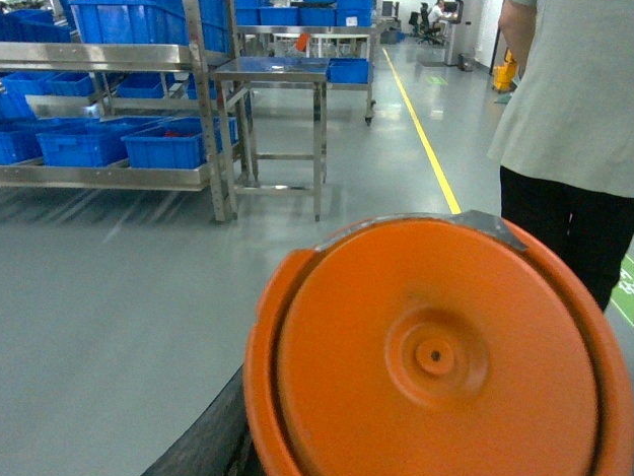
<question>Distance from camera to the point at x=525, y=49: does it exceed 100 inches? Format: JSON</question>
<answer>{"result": false}</answer>
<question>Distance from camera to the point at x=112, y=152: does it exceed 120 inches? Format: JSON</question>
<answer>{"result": false}</answer>
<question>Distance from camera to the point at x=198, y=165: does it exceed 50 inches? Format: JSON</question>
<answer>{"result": true}</answer>
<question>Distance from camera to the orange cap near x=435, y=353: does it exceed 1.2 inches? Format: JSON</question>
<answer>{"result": true}</answer>
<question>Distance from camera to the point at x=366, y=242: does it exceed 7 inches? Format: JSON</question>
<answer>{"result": false}</answer>
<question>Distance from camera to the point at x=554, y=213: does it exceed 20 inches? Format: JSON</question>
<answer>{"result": true}</answer>
